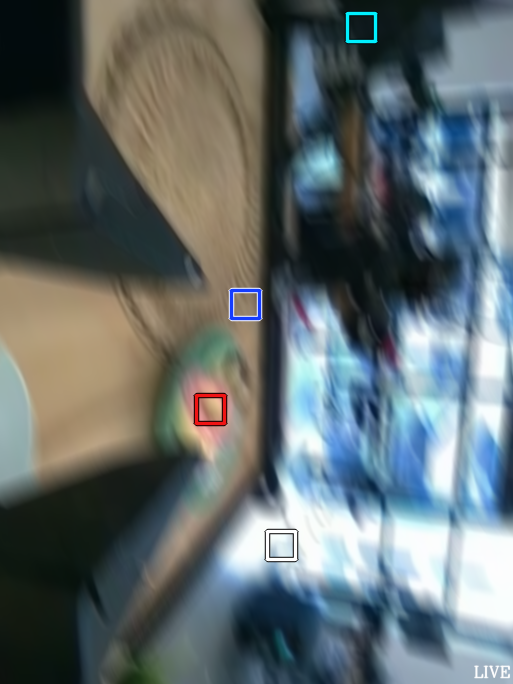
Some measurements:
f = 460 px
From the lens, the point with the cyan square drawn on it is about 0.66 meters away.
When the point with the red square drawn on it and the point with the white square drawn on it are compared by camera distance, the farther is the point with the white square drawn on it.
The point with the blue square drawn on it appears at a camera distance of 0.68 meters.
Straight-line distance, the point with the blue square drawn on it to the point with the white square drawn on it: 3.76 meters.
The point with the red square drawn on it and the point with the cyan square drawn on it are 0.59 meters apart.
